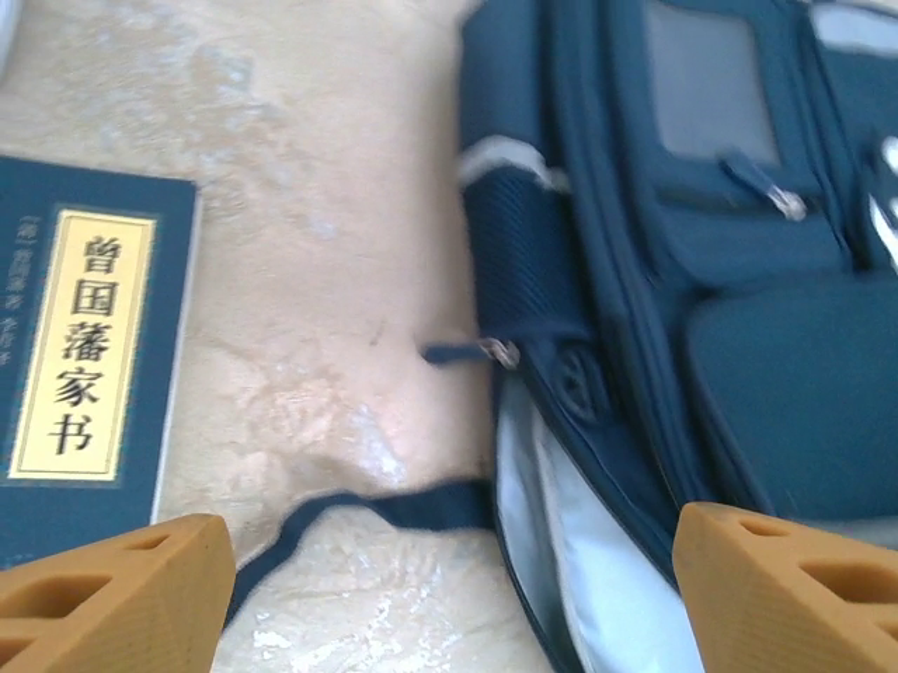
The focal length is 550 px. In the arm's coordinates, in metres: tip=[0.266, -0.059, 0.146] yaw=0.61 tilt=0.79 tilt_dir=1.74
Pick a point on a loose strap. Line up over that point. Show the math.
Loose strap: at (379, 508)
Going straight down, the gripper lands at: (318, 502)
Gap right in the image ≈ 0.025 m
Gap up in the image ≈ -0.003 m
Image right, in the arm's axes = (cos(yaw), sin(yaw)) = (cos(0.61), sin(0.61)) = (0.820, 0.573)
Image up, in the arm's axes = (-sin(yaw), cos(yaw)) = (-0.573, 0.820)
Move = gap right × image right + gap up × image up = 0.025 × (0.820, 0.573) + (-0.003) × (-0.573, 0.820) = (0.022, 0.012) m
New position = tip + move = (0.266, -0.059) + (0.022, 0.012) = (0.288, -0.047) m
Distance to move = √(0.022² + 0.012²) = 0.025 m
Already lined up (within 0.02 m)? 0.025 ≥ 0.02, so no
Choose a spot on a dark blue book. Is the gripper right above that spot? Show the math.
Dark blue book: at (84, 358)
Going straight down, the gripper lands at: (318, 502)
Gap right in the image ≈ -0.084 m
Gap up in the image ≈ 0.049 m
Image right, in the arm's axes = (cos(yaw), sin(yaw)) = (cos(0.61), sin(0.61)) = (0.820, 0.573)
Image up, in the arm's axes = (-sin(yaw), cos(yaw)) = (-0.573, 0.820)
Move = gap right × image right + gap up × image up = -0.084 × (0.820, 0.573) + 0.049 × (-0.573, 0.820) = (-0.097, -0.008) m
New position = tip + move = (0.266, -0.059) + (-0.097, -0.008) = (0.169, -0.067) m
Distance to move = √((-0.097)² + (-0.008)²) = 0.097 m
Lined up (within 0.02 m)? 0.097 ≥ 0.02, so no
